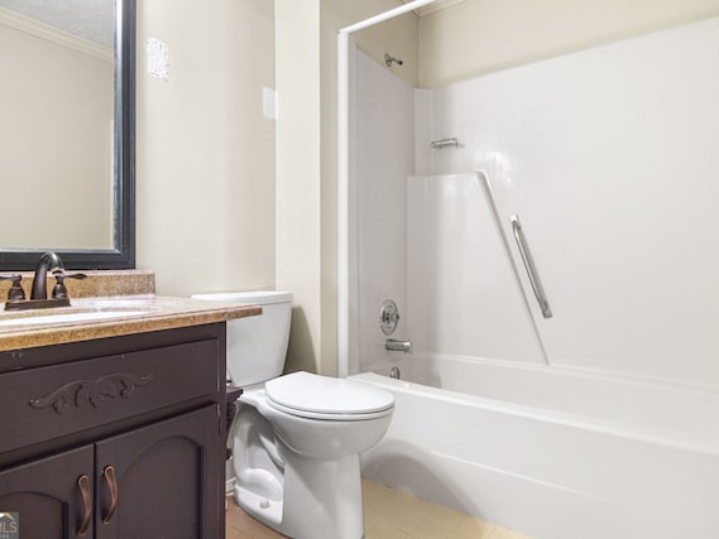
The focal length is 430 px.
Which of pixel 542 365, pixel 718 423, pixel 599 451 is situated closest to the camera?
pixel 599 451

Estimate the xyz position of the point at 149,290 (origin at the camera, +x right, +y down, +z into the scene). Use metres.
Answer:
(-0.72, 0.07, 1.45)

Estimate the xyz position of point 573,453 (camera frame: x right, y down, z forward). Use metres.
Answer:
(0.68, 0.59, 1.41)

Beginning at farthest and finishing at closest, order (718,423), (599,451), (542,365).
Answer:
1. (542,365)
2. (718,423)
3. (599,451)

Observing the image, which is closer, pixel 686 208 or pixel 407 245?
pixel 686 208

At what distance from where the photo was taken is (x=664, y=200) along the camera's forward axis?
2.01m

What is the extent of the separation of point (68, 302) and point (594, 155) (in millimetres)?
2271

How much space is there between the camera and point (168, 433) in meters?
0.90

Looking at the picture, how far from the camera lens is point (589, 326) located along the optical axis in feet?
7.15

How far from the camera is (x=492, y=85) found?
2.43 meters

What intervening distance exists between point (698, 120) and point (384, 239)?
148 centimetres

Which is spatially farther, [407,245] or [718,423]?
[407,245]

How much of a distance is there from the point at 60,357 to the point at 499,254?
6.94 ft

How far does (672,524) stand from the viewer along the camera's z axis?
1.28m

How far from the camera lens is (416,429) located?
1717mm

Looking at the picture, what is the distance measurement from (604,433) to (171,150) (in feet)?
5.69

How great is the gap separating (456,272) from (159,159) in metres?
1.66

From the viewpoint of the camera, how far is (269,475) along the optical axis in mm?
1623

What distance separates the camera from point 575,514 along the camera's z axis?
1.41 m

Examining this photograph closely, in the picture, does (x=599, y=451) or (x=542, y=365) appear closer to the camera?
(x=599, y=451)

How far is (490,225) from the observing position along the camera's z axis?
7.91 feet

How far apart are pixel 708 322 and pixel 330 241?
1665 mm

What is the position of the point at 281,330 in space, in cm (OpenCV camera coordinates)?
(-32, 25, 175)
